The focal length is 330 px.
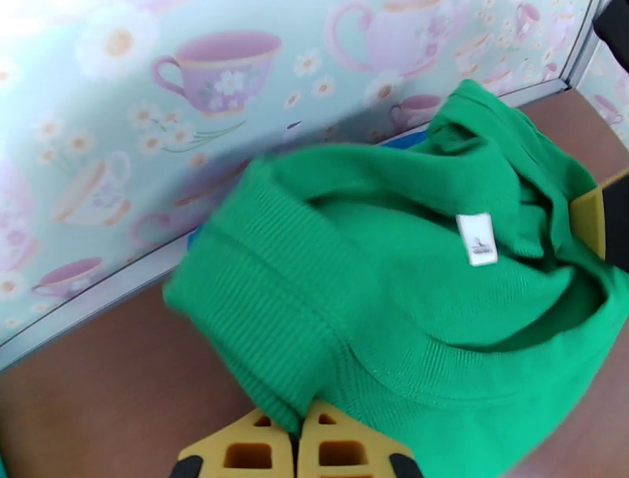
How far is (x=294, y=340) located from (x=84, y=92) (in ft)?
0.455

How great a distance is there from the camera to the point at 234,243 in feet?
0.279

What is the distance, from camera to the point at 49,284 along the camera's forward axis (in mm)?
184

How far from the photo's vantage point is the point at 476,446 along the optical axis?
113 mm

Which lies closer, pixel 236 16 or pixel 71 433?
pixel 236 16

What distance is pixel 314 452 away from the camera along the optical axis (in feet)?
0.206

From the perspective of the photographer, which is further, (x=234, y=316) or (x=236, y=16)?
(x=236, y=16)

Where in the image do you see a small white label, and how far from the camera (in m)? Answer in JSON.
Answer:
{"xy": [477, 239], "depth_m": 0.122}

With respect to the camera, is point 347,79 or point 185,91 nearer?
point 185,91

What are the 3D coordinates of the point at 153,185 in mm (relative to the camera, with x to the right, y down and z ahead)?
(-89, -37, 183)

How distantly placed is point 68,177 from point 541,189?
253mm

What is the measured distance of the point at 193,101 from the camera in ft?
0.501

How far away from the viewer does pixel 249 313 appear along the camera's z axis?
8.0 cm

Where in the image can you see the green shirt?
(377, 314)

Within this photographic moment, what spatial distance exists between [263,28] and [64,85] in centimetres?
10.0

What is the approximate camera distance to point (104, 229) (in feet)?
0.608

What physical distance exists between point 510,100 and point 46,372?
522 millimetres

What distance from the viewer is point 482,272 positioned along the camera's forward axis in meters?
0.121

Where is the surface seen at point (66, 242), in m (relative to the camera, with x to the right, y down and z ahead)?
(-0.151, -0.003, 0.171)
